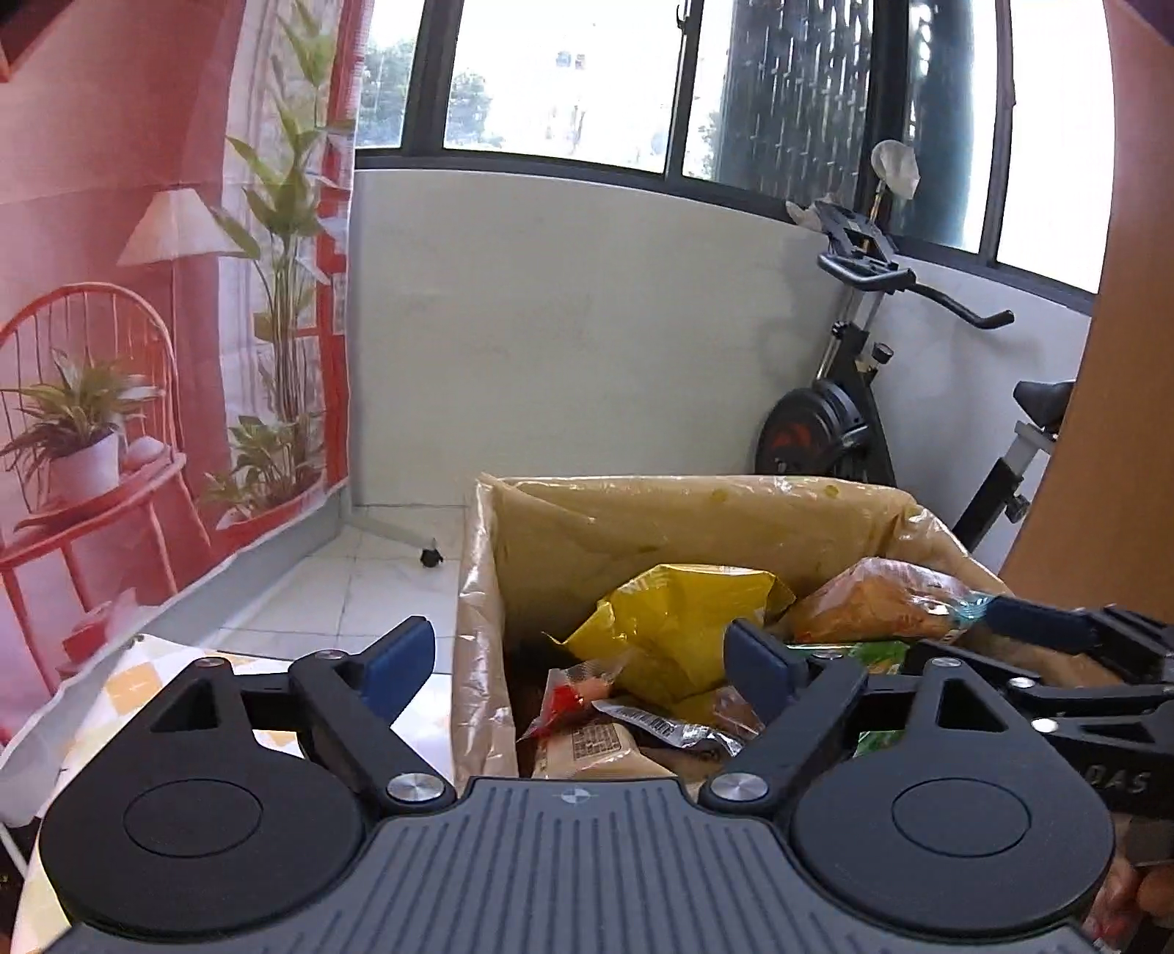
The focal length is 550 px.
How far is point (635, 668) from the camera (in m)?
0.264
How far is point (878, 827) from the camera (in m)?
0.047
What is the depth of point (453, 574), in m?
1.358
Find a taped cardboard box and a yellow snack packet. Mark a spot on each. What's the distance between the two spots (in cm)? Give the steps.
Taped cardboard box: at (548, 548), depth ~ 30.8 cm
Yellow snack packet: at (666, 621), depth ~ 26.9 cm
Difference across the image ~ 7.0 cm
Depth difference = 30.8 - 26.9 = 3.9 cm
Distance = sqrt(difference across the image**2 + depth difference**2) = sqrt(7.0**2 + 3.9**2) = 8.0 cm
